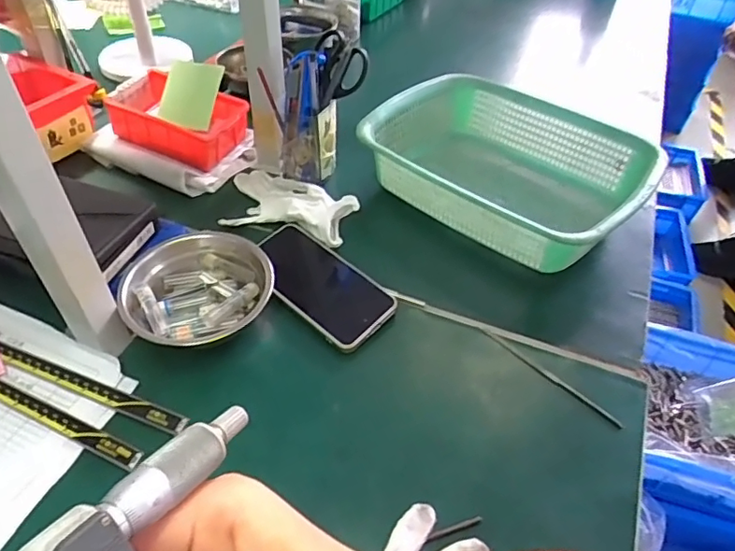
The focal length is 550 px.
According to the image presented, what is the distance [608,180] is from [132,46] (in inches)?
26.93

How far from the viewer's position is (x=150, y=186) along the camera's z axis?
653 mm

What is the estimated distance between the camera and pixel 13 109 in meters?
0.32

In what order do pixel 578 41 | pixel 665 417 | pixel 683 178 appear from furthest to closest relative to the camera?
1. pixel 683 178
2. pixel 578 41
3. pixel 665 417

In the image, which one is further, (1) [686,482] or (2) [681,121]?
(2) [681,121]

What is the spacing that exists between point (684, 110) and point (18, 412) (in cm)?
160.3

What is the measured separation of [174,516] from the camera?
0.599ft

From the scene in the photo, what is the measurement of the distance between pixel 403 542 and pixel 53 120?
1.928 ft

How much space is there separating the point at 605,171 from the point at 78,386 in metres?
0.56

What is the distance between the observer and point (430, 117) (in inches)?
26.94

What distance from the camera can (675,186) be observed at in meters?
1.52

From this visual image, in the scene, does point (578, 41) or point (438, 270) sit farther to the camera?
point (578, 41)

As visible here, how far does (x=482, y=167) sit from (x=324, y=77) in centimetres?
24.5

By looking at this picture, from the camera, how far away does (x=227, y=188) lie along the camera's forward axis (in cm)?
65.0

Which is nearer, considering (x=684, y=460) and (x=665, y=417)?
(x=684, y=460)

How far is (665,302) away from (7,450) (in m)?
1.35

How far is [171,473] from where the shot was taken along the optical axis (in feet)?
0.59

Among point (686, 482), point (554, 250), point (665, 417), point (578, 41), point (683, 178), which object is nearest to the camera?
point (554, 250)

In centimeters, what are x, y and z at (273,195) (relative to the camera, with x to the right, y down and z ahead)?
(-10.5, -9.0, 62.1)

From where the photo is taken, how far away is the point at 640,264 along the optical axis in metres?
0.56

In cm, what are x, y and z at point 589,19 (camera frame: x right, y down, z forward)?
(42.7, -49.4, 106.6)

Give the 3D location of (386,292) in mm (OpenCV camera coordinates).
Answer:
(19, 17, 536)

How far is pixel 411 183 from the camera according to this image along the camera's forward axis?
0.58m
